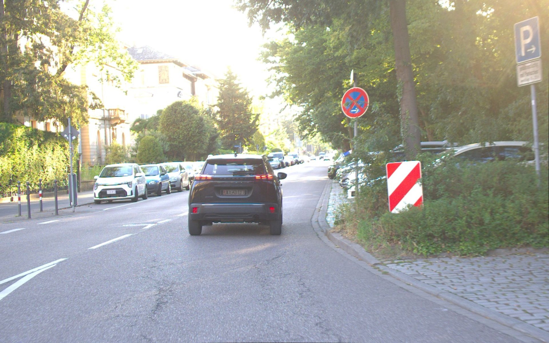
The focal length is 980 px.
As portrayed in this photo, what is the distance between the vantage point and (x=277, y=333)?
338 inches

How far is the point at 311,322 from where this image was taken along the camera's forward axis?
30.0 feet

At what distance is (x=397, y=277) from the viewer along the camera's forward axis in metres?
12.6

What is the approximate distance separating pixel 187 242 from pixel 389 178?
381 cm

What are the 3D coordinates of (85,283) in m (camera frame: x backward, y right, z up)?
(-11.86, -2.26, -1.39)

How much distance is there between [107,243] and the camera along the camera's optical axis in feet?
57.8

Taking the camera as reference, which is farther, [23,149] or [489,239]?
[23,149]

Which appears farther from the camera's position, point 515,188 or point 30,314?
point 515,188

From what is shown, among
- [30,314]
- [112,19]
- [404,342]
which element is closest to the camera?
[404,342]

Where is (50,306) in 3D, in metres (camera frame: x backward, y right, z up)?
(-10.11, -2.29, -1.42)

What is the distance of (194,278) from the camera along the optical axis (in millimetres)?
12475

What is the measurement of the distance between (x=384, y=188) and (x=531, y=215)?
325 cm

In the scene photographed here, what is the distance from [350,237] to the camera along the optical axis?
16949 millimetres

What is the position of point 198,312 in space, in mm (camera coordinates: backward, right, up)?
(-9666, -731, -1419)

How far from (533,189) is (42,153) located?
33244 millimetres

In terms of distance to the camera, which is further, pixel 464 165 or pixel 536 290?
pixel 464 165

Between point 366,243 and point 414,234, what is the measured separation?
1284mm

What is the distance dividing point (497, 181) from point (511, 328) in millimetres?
6123

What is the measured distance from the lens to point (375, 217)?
1598cm

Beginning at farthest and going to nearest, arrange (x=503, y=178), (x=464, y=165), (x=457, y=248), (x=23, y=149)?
(x=23, y=149) → (x=464, y=165) → (x=503, y=178) → (x=457, y=248)

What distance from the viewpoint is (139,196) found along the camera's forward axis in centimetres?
3684

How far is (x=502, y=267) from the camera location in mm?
12882

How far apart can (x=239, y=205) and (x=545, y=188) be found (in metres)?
5.71
